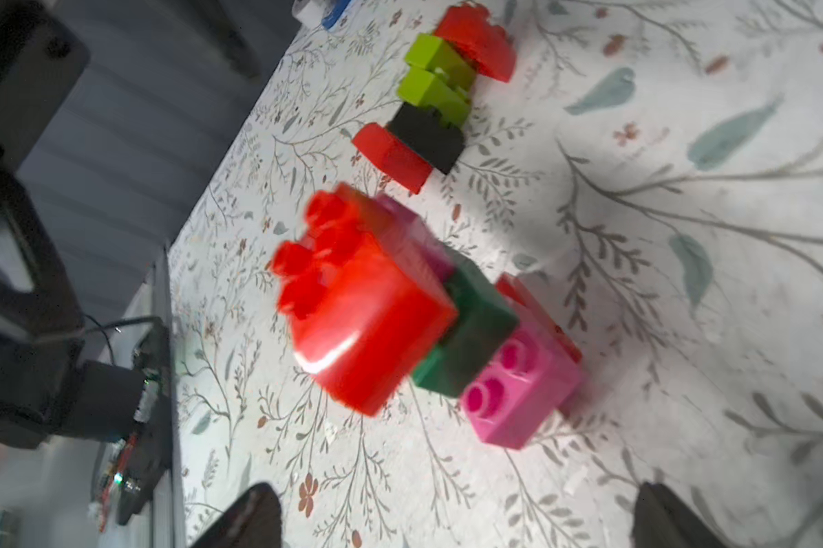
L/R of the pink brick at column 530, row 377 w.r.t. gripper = right
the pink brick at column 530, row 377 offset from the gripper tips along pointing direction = 4 centimeters
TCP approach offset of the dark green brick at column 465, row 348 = 4 centimeters
